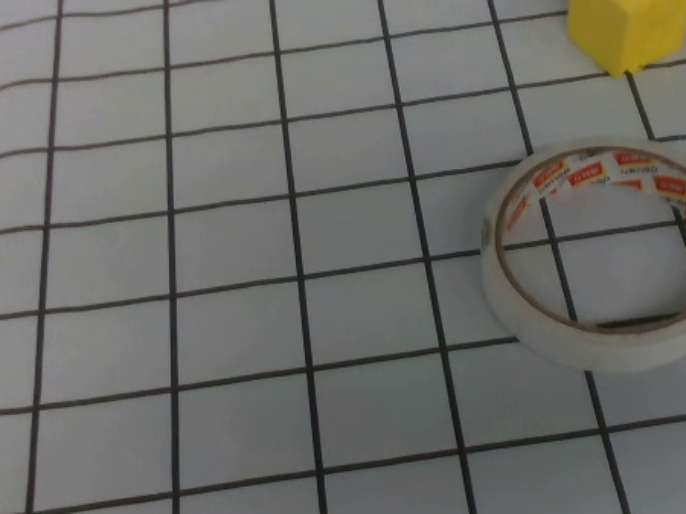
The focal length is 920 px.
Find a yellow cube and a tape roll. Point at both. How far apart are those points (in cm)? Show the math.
Yellow cube: at (625, 34), depth ≈ 42.1 cm
Tape roll: at (645, 167), depth ≈ 39.4 cm
Gap across the image ≈ 6.6 cm
Depth gap = 42.1 - 39.4 = 2.7 cm
Straight-line distance = √(gap across the image² + depth gap²) = √(6.6² + 2.7²) = 7.1 cm
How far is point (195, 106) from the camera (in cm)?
44.2
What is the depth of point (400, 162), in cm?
41.9
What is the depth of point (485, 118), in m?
0.431
